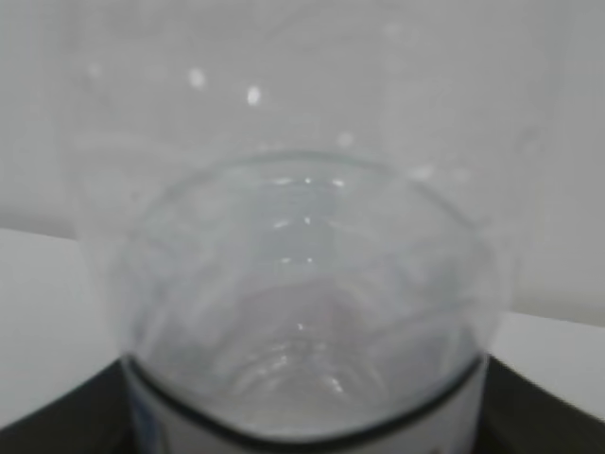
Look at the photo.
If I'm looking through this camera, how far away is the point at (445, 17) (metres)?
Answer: 0.203 metres
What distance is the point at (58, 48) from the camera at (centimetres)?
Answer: 25.4 centimetres
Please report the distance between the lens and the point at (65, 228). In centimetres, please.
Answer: 30.9 centimetres
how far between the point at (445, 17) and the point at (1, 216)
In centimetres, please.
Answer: 30.1 centimetres
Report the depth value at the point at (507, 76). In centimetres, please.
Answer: 21.0 centimetres
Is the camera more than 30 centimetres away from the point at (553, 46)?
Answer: No
